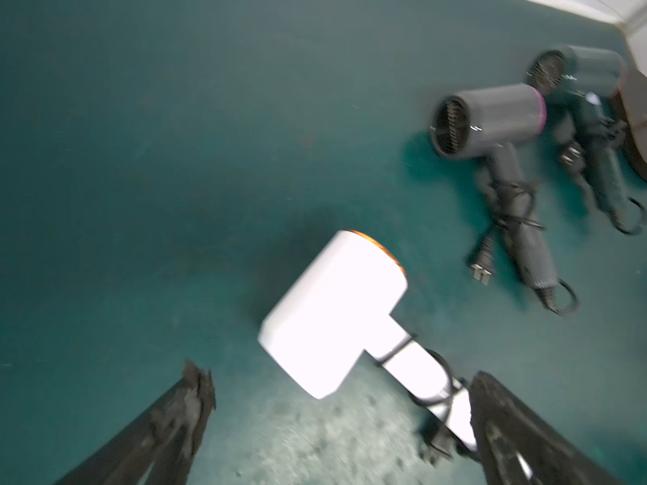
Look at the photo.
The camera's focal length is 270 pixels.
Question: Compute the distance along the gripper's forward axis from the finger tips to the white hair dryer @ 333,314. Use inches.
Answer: 3.6 in.

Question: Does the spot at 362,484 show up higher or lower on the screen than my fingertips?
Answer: Lower.

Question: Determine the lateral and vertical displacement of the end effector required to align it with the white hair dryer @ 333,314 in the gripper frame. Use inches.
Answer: 0.1 in left; 2.1 in down.

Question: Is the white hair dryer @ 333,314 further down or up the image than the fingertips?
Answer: Up.

